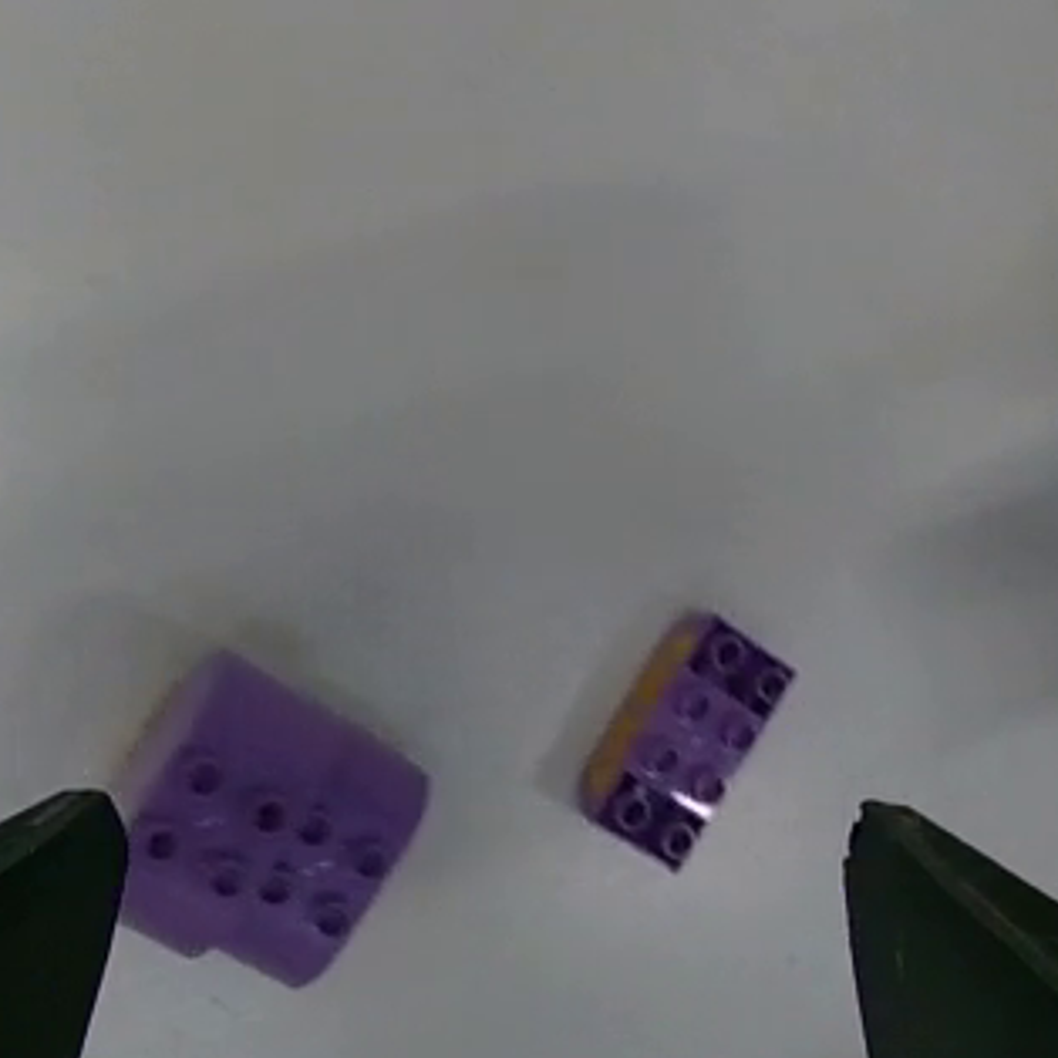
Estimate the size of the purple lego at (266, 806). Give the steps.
Real size ~ 6.1 cm
Endpoints: (180, 951), (325, 709)
Size in the image = sqrt((325 - 180)**2 + (951 - 709)**2) = 282 px
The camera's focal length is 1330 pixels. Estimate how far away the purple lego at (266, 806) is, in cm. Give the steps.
Depth = focal length * real size / size in the image = 1330 * 6.1 / 282 = 28.8 cm
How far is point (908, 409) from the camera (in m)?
0.375
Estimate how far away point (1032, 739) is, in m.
0.411
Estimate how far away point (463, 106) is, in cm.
31.7
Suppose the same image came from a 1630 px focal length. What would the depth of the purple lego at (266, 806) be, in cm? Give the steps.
Depth = focal length * real size / size in the image = 1630 * 6.1 / 282 = 35.3 cm
